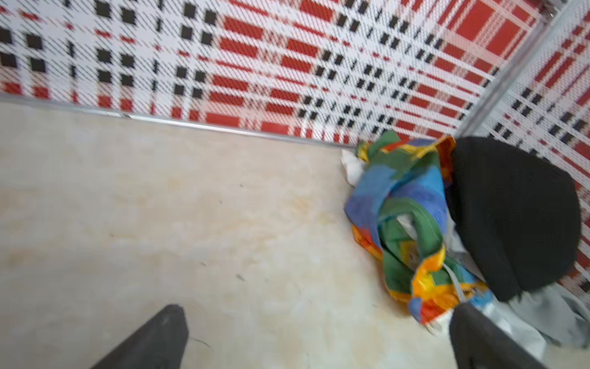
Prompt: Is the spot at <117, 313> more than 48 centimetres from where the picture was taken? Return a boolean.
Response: false

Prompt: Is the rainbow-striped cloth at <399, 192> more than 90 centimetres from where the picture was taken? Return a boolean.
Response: false

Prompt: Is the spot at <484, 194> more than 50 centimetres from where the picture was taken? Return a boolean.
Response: false

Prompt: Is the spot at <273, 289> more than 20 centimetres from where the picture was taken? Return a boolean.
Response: true

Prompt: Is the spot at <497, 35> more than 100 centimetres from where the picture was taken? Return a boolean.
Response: false

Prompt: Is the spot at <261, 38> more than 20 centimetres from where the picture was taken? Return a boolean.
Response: true

